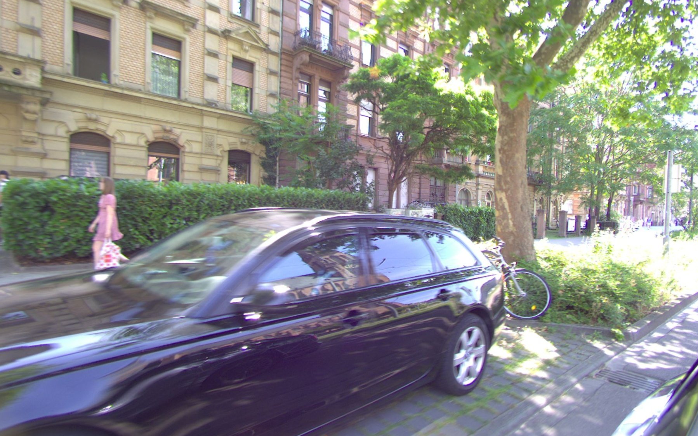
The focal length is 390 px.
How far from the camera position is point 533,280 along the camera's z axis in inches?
227

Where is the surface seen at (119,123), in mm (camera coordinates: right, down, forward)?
(-7885, -3145, 13001)

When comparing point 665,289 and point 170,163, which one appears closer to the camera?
point 665,289

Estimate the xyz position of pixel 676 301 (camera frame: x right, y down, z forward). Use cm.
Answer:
(546, 135, 662)

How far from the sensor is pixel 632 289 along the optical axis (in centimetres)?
572

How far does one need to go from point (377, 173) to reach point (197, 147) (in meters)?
10.5

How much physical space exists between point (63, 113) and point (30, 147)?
4.68 feet

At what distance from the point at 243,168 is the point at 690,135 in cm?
2981

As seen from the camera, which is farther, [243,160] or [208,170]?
[243,160]

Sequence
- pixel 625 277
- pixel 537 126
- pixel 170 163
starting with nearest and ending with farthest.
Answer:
pixel 625 277
pixel 170 163
pixel 537 126

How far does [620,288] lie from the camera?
18.2 ft

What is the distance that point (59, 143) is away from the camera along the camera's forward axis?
11.9 meters

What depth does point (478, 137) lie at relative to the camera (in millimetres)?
14691

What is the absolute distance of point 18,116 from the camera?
11.1 meters

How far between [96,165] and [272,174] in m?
6.68

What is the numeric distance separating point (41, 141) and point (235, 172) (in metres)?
7.52

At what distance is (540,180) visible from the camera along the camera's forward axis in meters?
37.4

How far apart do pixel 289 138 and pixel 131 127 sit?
216 inches

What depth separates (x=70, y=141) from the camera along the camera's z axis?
1232 cm

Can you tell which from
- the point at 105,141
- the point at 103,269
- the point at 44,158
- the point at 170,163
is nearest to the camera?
the point at 103,269

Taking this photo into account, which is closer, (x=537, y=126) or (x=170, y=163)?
(x=170, y=163)

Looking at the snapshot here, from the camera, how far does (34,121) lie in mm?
11189

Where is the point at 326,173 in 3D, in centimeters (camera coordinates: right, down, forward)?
(-78, -146, 1302)
